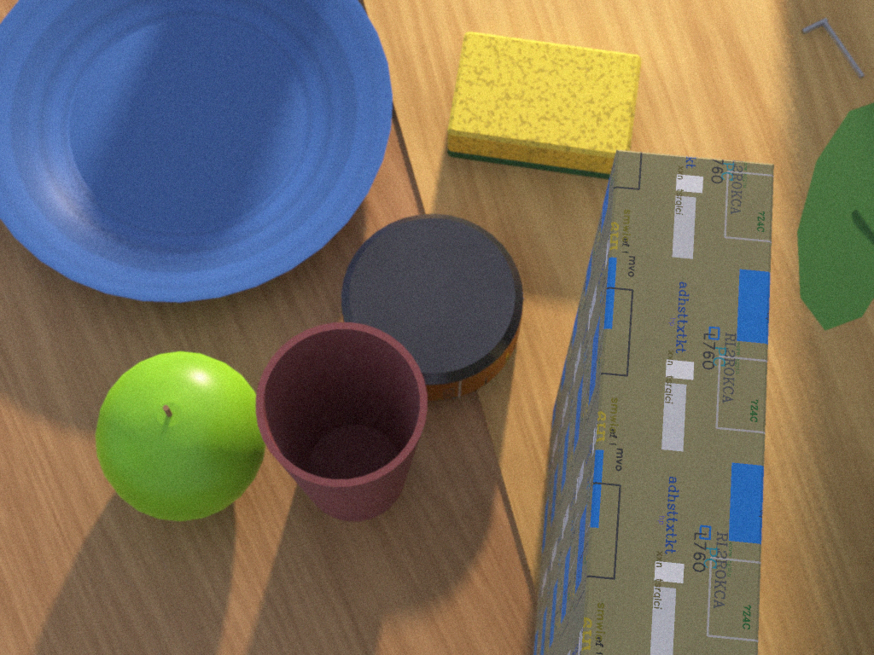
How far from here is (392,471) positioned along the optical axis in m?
0.640

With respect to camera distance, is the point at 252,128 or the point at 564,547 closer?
the point at 564,547

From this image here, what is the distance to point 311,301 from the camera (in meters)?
0.779

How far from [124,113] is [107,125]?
0.011m

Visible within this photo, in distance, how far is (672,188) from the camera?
1.589 ft

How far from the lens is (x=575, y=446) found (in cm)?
55.3

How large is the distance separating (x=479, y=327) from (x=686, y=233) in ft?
0.862

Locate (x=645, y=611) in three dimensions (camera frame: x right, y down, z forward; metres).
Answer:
(0.058, 0.079, 0.442)

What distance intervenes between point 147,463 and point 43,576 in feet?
0.306

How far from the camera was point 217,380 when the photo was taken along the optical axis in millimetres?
700

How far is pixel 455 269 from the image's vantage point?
0.744 metres

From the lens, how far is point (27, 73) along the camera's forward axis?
31.68 inches

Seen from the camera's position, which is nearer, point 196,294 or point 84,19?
point 196,294

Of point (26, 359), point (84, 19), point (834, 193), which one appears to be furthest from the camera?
point (84, 19)

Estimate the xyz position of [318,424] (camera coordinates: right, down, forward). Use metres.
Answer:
(-0.055, 0.045, 0.737)

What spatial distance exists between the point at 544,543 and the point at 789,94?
0.273 m

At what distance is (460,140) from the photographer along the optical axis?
30.75 inches
